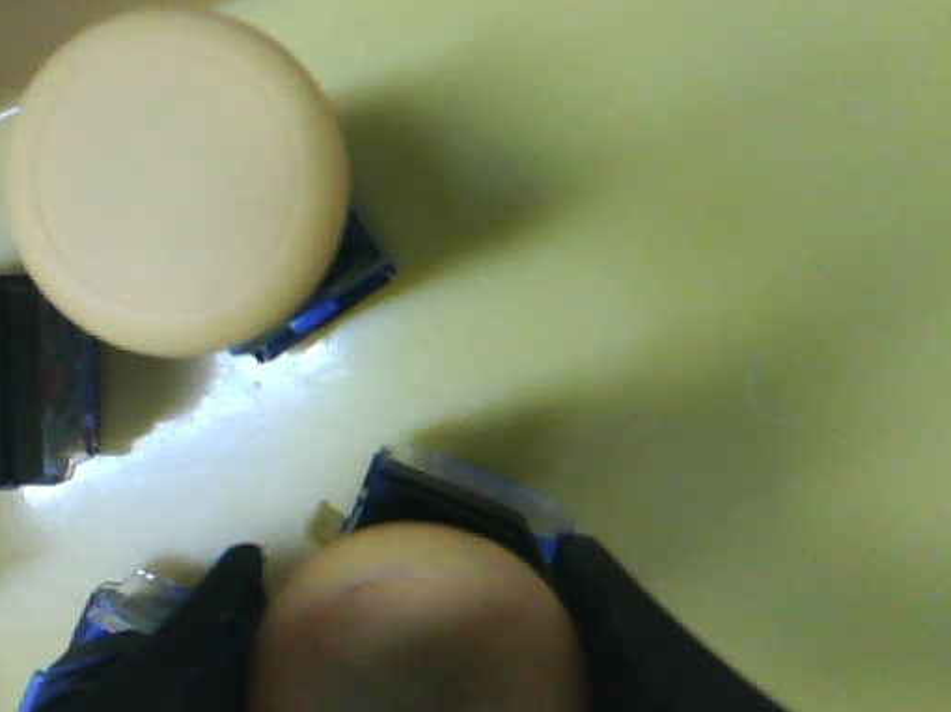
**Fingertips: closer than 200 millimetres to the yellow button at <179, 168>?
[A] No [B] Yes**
[B]

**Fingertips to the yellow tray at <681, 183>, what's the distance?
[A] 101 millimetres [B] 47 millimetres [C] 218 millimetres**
[A]

